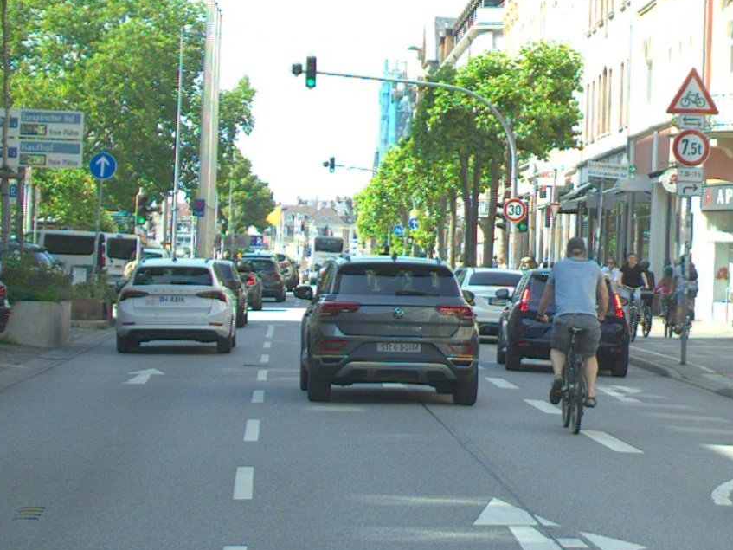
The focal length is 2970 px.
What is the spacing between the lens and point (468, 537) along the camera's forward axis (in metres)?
16.1

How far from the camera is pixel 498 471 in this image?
68.5ft

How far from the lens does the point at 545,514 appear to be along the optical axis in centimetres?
1747

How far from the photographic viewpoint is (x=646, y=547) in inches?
619

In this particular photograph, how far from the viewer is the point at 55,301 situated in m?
46.5

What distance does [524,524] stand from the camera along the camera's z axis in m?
16.9

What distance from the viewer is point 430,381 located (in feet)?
99.5
